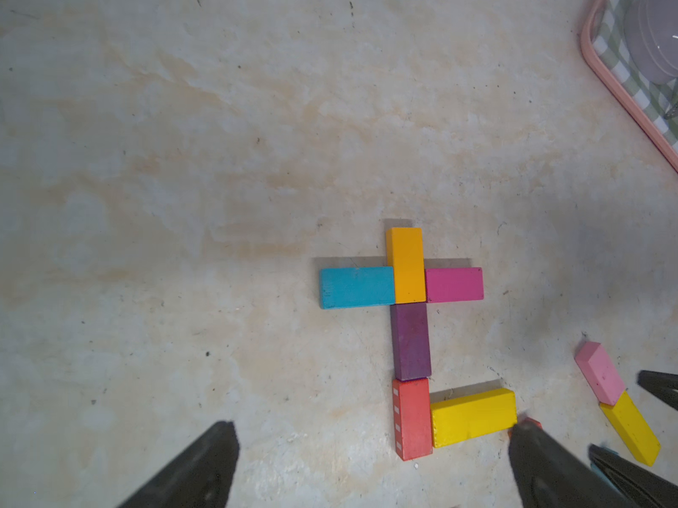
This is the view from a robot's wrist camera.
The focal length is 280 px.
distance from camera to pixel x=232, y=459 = 9.3 cm
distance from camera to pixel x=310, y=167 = 24.0 cm
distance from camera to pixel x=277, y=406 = 21.1 cm
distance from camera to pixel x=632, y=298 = 32.0 cm
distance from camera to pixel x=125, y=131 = 21.1 cm
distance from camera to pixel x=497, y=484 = 24.6 cm
